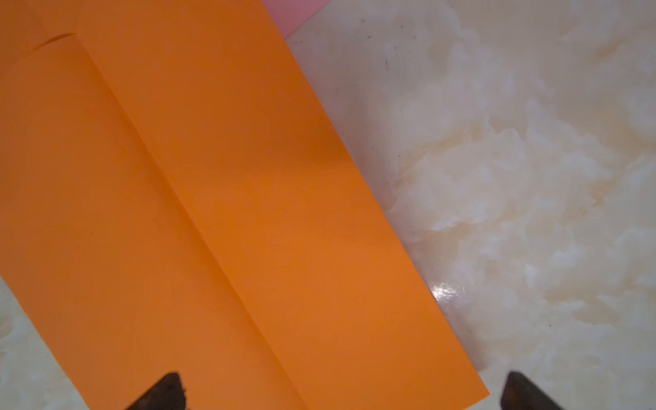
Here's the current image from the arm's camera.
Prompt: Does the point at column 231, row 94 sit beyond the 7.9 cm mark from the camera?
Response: yes

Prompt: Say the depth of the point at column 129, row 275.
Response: 21.4 cm

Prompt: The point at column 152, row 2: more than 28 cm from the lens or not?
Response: no

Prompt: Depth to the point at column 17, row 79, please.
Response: 20.0 cm

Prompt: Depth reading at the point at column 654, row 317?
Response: 19.3 cm

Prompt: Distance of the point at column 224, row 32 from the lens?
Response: 18.7 cm

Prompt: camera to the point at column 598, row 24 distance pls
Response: 17.3 cm

